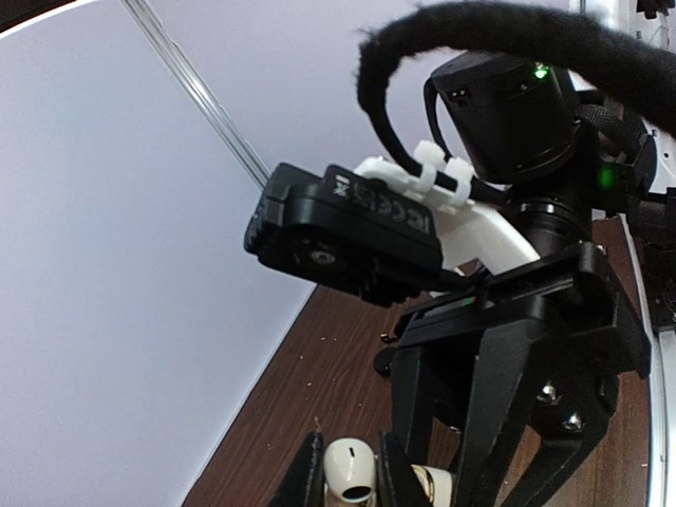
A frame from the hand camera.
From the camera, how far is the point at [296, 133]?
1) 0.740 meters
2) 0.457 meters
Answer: 1)
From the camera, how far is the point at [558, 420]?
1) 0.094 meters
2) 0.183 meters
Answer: 1)
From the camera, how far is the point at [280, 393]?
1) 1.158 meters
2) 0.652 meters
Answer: 2)
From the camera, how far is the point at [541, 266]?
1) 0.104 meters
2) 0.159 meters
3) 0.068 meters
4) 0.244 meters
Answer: 1)
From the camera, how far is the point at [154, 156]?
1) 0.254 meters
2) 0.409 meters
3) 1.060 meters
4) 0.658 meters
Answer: 4)
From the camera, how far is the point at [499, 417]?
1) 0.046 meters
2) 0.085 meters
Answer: 2)
